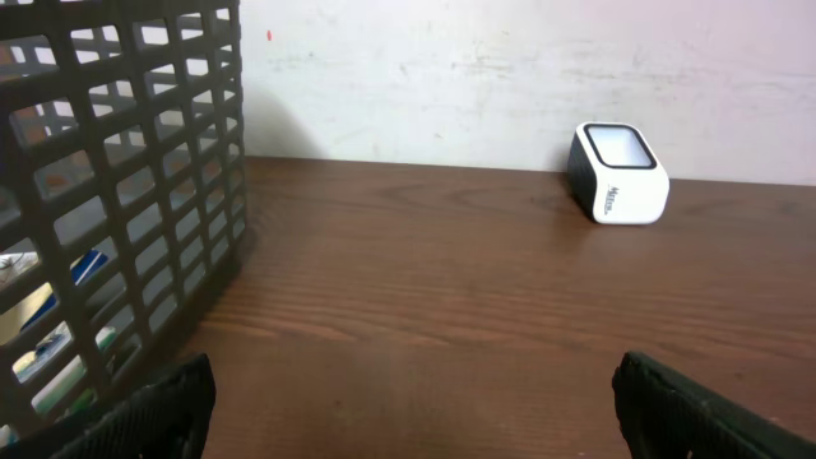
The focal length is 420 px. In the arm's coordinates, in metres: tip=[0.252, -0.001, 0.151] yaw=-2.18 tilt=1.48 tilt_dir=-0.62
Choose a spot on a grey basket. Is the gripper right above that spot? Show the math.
Grey basket: at (123, 119)
Spot straight below the gripper: below the picture
Gap right in the picture ~ -0.136 m
Gap up in the picture ~ 0.129 m
Picture right, in the arm's axes = (cos(yaw), sin(yaw)) = (cos(-2.18), sin(-2.18)) = (-0.572, -0.820)
Picture up, in the arm's axes = (-sin(yaw), cos(yaw)) = (0.820, -0.572)
Move = gap right * picture right + gap up * picture up = -0.136 * (-0.572, -0.820) + 0.129 * (0.820, -0.572) = (0.184, 0.038) m
Goal = tip + move = (0.252, -0.001) + (0.184, 0.038) = (0.436, 0.037) m
Length of the move = sqrt(0.184**2 + 0.038**2) = 0.188 m
Lined up (within 0.02 m)? 0.188 >= 0.02, so no
